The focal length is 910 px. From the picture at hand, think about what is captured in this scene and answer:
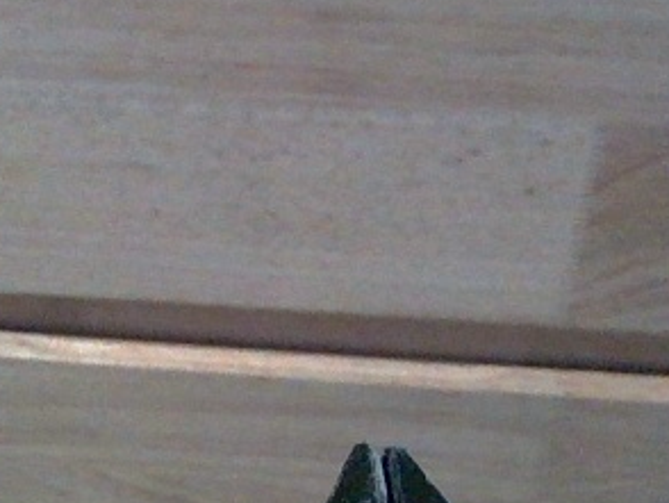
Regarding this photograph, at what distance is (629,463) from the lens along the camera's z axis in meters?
0.37

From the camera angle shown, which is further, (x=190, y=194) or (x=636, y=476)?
(x=636, y=476)

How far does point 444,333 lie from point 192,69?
0.456 feet

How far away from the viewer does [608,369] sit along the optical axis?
0.36 m

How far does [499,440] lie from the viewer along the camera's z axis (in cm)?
36.4

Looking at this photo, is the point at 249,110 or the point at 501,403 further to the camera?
the point at 501,403

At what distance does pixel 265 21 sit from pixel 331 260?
89mm

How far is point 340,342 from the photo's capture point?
1.167 feet

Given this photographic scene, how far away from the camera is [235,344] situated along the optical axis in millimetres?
362

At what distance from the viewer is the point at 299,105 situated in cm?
29.4

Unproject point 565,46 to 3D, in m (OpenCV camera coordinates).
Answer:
(0.069, -0.061, 0.279)

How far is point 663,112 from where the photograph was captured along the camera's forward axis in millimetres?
289

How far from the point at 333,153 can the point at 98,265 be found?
0.10 metres

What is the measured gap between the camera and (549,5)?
27.3cm

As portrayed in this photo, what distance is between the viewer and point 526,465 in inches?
14.58

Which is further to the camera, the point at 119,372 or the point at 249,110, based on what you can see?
the point at 119,372

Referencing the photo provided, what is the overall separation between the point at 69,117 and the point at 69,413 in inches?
5.25

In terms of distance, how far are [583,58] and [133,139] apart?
0.480 ft

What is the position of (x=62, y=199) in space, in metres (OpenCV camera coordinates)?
(-0.096, -0.018, 0.318)

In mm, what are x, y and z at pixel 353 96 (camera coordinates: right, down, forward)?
(6, -49, 292)

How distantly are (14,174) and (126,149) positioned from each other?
43 millimetres
